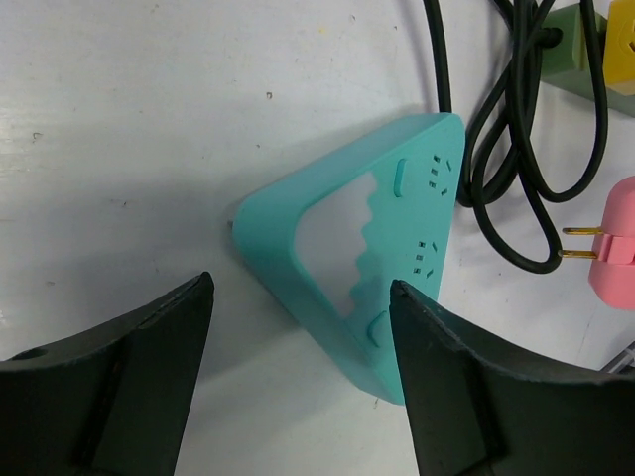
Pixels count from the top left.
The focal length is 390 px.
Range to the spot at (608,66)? Approx. 11.0 in
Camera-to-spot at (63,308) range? Approx. 5.2 in
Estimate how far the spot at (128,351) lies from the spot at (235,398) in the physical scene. Approx. 4.0 in
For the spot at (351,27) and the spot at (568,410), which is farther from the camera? The spot at (351,27)
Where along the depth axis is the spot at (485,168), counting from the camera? Approx. 10.6 in
